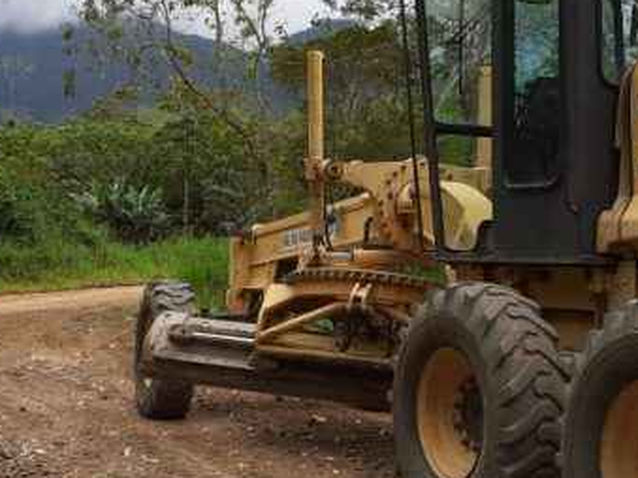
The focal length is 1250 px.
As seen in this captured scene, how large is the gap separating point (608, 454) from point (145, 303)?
205 inches

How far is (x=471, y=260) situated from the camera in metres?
5.82

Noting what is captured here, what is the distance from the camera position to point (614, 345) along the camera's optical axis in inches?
160

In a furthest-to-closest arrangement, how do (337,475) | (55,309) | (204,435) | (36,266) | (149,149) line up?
(149,149)
(36,266)
(55,309)
(204,435)
(337,475)

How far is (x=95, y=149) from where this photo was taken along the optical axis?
103 feet

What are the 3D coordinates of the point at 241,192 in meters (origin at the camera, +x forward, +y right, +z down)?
(27.81, -1.72, -1.03)

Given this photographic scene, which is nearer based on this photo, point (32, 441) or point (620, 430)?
point (620, 430)

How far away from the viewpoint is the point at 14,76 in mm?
25191

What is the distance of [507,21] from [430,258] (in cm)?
206

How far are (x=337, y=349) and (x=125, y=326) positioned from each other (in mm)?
7759

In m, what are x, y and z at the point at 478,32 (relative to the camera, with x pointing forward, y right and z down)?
(5.84, 0.75, -0.96)

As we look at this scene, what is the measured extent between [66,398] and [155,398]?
1370 millimetres

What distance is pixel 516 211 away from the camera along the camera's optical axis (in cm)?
545

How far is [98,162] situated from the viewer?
101 ft

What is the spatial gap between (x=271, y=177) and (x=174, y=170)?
19.3 ft

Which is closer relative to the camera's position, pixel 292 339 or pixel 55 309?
pixel 292 339

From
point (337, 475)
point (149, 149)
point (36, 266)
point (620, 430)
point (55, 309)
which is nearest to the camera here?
point (620, 430)

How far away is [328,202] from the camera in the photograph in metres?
8.29

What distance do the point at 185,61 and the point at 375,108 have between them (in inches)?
263

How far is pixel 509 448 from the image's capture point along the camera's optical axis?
4588 millimetres

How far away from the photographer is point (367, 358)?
22.4ft

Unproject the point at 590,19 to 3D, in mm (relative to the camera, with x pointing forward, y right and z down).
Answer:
(5041, 1090, -882)

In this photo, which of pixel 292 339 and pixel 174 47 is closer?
pixel 292 339
